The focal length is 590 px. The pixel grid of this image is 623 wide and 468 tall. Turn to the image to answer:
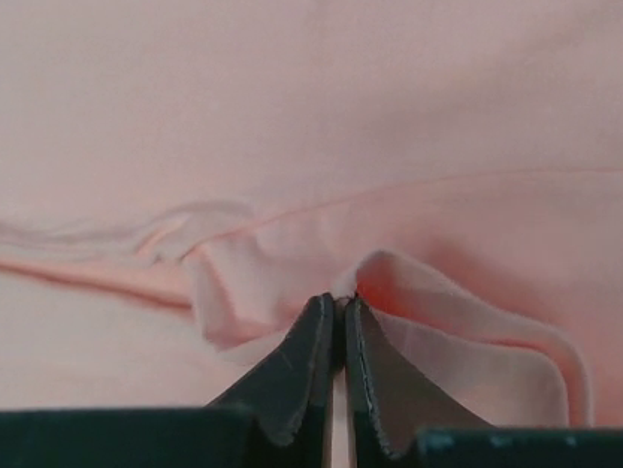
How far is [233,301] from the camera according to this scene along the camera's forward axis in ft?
0.645

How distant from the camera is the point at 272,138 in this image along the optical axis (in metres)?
0.183

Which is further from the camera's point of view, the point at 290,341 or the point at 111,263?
the point at 111,263

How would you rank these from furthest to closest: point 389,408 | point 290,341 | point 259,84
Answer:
point 259,84 > point 290,341 > point 389,408

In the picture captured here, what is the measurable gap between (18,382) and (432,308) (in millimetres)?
170

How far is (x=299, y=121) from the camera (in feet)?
0.589

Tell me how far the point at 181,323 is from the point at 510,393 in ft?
0.367

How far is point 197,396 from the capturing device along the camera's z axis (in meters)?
0.213

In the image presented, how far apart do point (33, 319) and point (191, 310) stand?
0.070 meters

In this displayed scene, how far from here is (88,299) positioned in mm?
218

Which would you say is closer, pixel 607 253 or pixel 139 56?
pixel 607 253

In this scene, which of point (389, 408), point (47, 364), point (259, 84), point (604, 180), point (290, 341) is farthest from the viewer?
point (47, 364)

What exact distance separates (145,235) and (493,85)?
4.80 inches

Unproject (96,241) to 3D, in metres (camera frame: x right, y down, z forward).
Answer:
(-0.075, 0.003, 0.211)

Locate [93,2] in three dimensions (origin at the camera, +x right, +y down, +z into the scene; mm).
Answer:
(-70, -74, 193)

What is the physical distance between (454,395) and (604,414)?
4.4cm

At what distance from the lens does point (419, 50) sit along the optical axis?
0.165 meters

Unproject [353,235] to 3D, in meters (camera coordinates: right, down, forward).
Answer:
(0.013, 0.001, 0.180)

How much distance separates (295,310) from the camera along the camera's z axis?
19.0 cm

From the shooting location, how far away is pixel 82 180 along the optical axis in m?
0.209

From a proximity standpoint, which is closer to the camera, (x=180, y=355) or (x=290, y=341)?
(x=290, y=341)

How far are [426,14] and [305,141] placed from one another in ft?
0.165

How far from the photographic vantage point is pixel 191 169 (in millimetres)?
194
